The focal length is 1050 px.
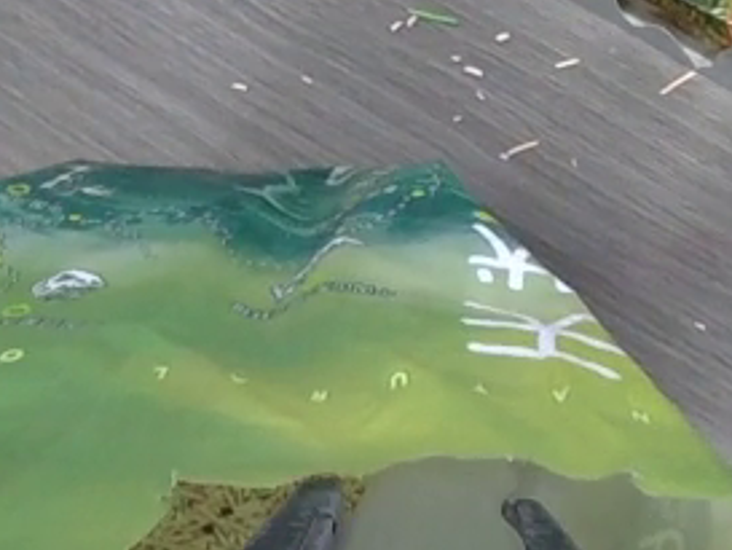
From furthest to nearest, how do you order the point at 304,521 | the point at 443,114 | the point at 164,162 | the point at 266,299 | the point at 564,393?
1. the point at 164,162
2. the point at 443,114
3. the point at 266,299
4. the point at 564,393
5. the point at 304,521

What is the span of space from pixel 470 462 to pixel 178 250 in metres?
0.099

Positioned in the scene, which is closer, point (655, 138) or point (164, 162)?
point (655, 138)

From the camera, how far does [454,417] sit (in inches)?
6.72

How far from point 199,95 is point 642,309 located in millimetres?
180

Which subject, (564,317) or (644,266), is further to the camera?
(644,266)

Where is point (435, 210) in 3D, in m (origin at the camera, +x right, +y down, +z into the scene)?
(0.016, -0.014, 0.237)

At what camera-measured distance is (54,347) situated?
19.1cm

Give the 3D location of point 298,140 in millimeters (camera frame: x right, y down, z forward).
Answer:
(-24, -48, 391)

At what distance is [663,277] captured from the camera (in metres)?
0.350

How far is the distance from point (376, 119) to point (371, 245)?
16.5 centimetres

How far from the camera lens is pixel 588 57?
0.367m

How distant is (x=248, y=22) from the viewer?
402 mm

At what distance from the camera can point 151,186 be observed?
0.270 metres

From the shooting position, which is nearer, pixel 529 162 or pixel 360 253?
pixel 360 253

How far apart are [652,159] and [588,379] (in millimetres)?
192

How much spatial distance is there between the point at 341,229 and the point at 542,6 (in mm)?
174

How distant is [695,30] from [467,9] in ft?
0.285

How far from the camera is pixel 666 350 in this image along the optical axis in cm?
34.7

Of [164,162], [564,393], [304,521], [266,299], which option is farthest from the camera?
[164,162]

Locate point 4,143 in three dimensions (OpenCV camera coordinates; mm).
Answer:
(-139, -49, 422)

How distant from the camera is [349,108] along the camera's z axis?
387mm

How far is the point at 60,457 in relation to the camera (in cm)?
16.0
